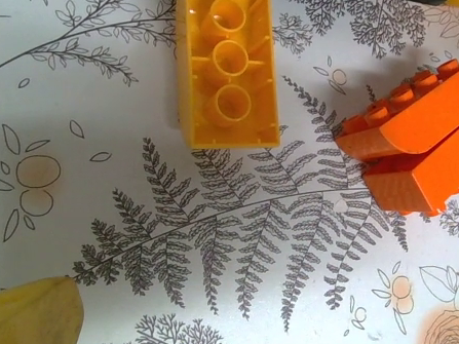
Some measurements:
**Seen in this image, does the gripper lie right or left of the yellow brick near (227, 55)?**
Right

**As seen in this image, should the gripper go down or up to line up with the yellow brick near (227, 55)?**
Up

